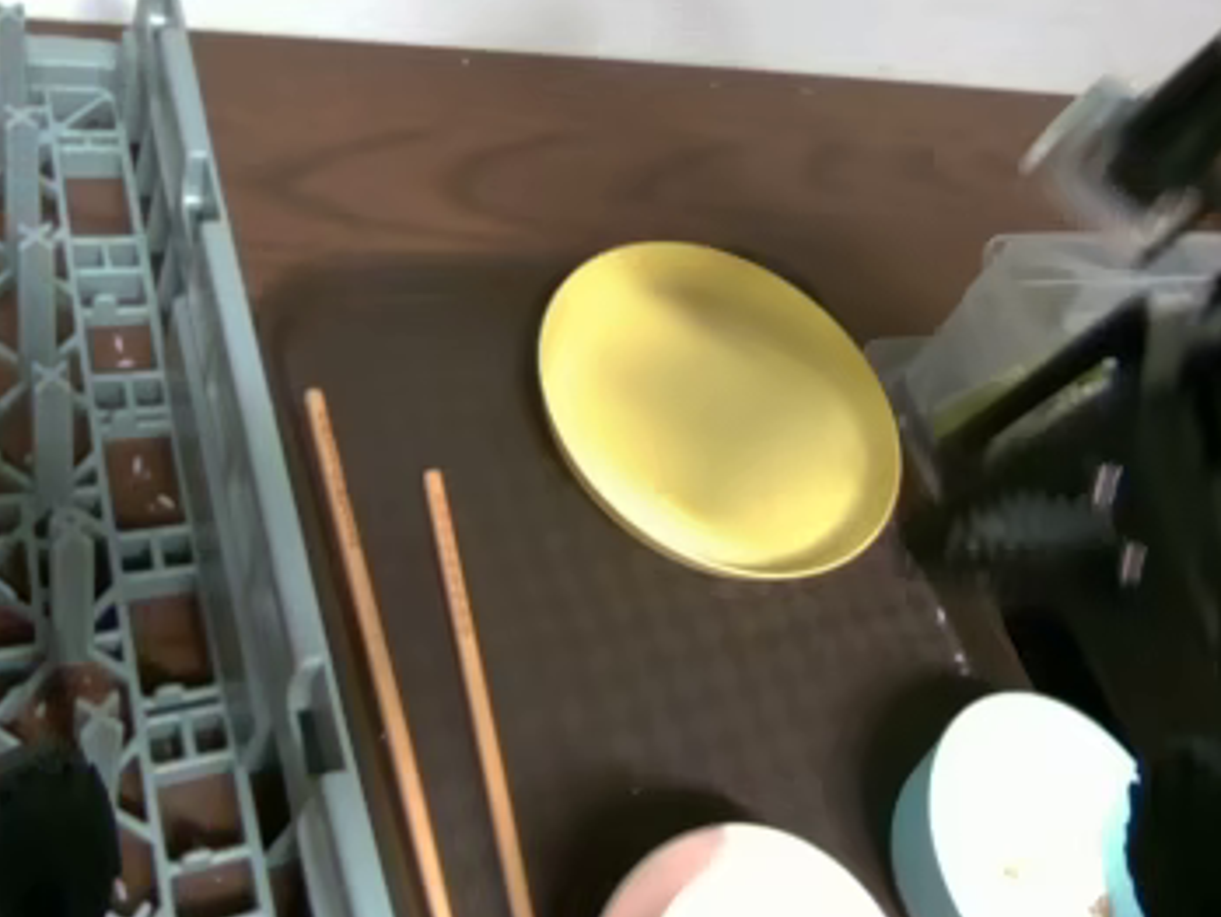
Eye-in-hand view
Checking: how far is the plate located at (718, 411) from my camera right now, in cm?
54.6 cm
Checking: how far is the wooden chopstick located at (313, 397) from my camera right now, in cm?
46.4 cm
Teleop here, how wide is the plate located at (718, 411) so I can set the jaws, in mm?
184 mm
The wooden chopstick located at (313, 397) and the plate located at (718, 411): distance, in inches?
7.6 in
